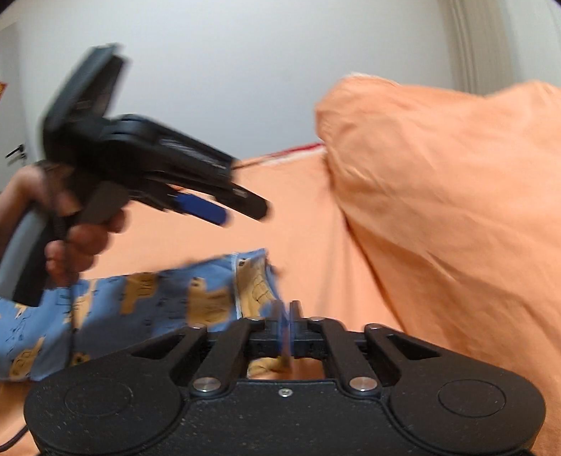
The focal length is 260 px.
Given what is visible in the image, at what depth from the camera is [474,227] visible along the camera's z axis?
0.366 ft

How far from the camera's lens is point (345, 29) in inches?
51.69

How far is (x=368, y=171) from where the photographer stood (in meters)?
0.22

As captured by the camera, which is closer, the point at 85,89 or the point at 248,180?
the point at 85,89

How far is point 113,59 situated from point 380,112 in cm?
26.6

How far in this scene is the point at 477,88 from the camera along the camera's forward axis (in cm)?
135.8

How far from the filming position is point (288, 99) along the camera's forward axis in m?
1.47

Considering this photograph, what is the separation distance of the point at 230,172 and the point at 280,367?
13.1cm

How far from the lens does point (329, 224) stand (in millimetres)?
318

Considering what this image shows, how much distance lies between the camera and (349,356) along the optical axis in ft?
0.21

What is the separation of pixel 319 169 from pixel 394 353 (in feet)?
1.62

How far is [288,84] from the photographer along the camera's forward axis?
1428mm

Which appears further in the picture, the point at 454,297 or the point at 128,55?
the point at 128,55

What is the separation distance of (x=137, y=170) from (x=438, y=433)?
0.18 meters

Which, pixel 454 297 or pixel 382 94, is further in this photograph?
pixel 382 94

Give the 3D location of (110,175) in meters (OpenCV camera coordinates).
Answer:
(-0.113, -0.036, 0.149)

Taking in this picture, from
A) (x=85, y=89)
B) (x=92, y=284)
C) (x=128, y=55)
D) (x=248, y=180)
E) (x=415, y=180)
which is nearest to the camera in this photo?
(x=85, y=89)

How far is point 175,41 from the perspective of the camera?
117.8 centimetres

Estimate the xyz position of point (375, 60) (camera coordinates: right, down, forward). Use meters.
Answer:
(0.613, -1.112, 1.432)

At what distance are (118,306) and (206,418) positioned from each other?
262 mm

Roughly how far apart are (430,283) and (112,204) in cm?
21.2

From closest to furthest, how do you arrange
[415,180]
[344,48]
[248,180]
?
[415,180] → [248,180] → [344,48]

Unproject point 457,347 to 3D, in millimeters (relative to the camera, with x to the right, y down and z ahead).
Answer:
(94, 62, 108)
